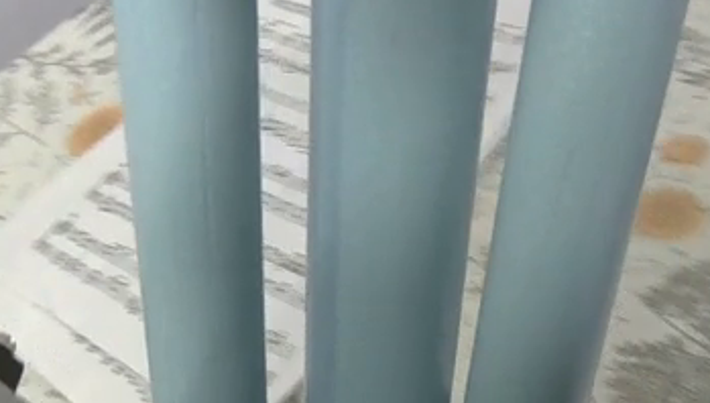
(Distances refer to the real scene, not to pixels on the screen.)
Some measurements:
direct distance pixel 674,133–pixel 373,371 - 14 inches
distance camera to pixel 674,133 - 17 inches
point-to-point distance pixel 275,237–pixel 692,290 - 8 inches
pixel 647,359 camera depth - 14 inches
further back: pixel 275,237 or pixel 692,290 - Pixel 275,237
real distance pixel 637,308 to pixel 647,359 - 1 inch
